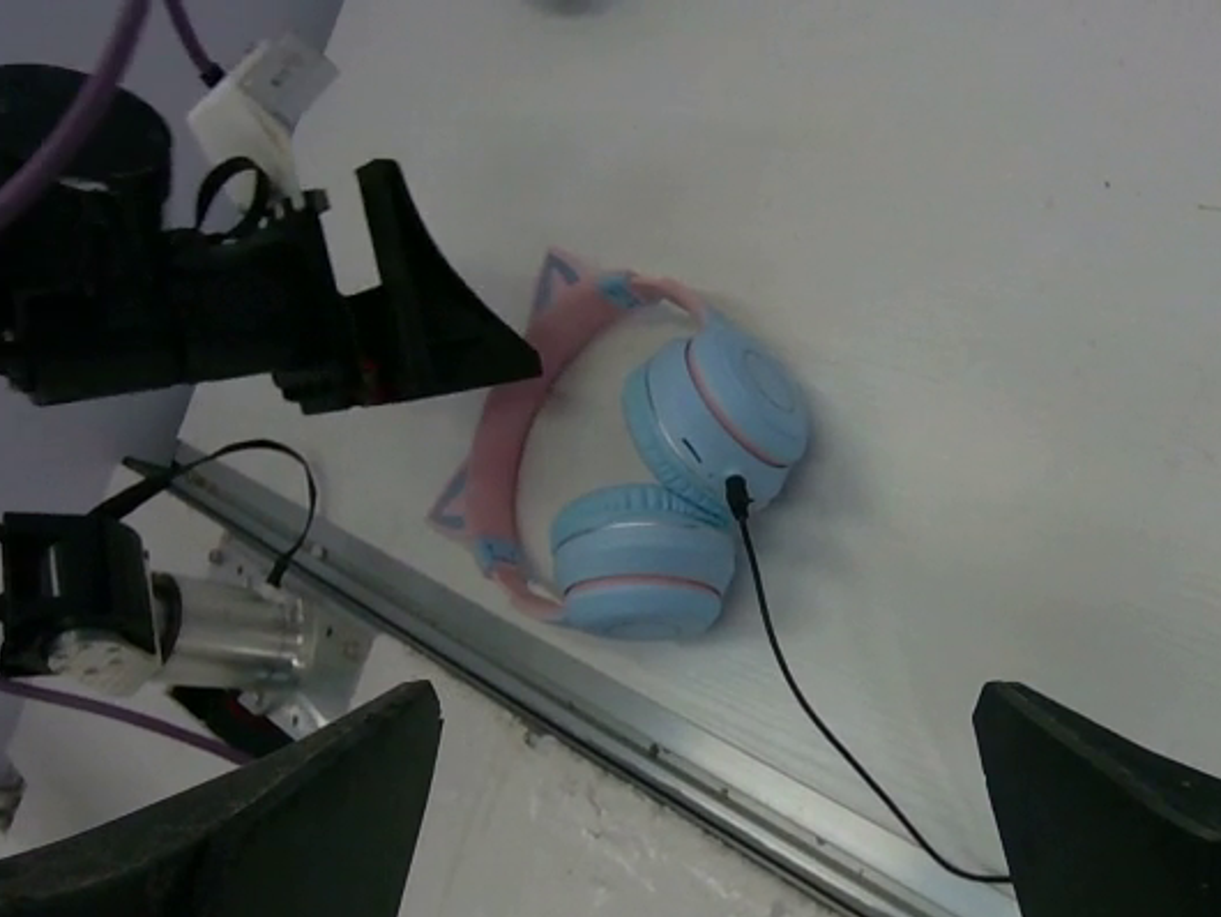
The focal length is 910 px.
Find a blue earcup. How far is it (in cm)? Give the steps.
Location: (641, 558)
Endpoints: (554, 562), (733, 562)
Size in pixels = 733 − 554 = 179 px
Real size ≈ 7.6 cm
Depth = focal length × real size ÷ size in pixels = 910 × 7.6 ÷ 179 = 38.6 cm
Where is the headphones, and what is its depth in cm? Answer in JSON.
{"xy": [713, 404], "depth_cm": 35.9}
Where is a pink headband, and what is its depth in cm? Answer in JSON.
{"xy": [579, 300], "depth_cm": 47.8}
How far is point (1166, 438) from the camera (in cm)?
33.6
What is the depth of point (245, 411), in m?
0.68
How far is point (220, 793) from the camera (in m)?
0.10
